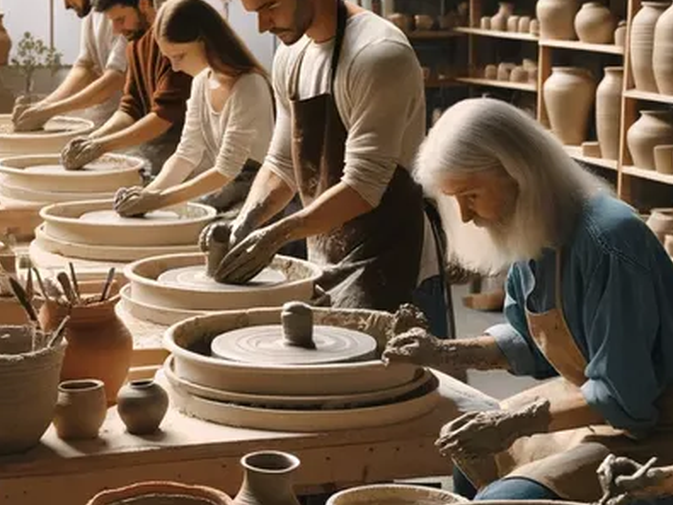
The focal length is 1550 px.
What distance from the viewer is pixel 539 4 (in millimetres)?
8846

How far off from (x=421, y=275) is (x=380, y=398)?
4.12 ft

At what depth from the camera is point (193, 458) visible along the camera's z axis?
8.93 feet

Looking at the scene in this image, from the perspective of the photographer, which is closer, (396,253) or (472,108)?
(472,108)

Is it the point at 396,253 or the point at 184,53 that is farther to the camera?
the point at 184,53

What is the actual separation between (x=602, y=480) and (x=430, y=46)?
8.05 m

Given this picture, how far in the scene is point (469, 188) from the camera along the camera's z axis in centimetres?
287

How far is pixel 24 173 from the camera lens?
5082mm

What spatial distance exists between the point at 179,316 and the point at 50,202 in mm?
1599

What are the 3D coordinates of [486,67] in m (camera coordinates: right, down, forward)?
(0.93, -1.15, 9.64)

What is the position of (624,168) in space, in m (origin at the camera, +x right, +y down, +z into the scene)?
(1.51, -0.44, 8.20)

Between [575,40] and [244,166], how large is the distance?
415cm

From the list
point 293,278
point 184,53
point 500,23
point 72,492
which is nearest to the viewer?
point 72,492

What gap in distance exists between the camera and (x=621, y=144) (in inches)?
323

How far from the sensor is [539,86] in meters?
9.06

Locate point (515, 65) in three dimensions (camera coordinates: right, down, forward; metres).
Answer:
(1.10, -1.14, 9.52)

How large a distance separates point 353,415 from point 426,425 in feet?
0.55

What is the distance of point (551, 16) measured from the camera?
8773 mm

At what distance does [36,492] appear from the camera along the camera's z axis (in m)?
2.61

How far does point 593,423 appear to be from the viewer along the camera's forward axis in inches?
115

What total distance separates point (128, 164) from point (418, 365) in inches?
103

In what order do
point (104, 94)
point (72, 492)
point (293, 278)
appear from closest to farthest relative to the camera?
point (72, 492) < point (293, 278) < point (104, 94)

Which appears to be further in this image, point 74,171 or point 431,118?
point 431,118
